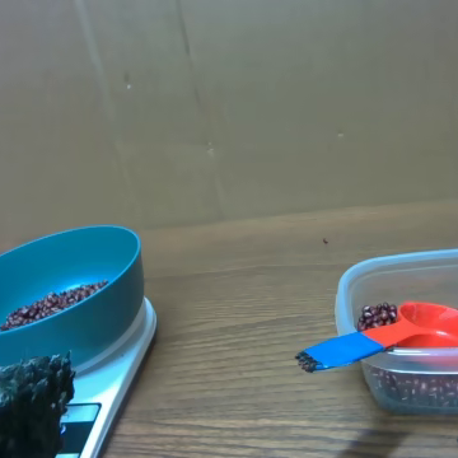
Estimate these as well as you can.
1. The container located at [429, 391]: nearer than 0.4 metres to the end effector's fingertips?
Yes.
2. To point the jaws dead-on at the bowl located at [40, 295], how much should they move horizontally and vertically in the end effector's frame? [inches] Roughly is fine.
Left: 9 inches, down: 6 inches.
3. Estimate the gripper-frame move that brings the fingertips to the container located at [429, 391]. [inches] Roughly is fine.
Right: 4 inches, down: 5 inches, forward: 5 inches.
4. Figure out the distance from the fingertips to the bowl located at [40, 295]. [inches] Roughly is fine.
16 inches.
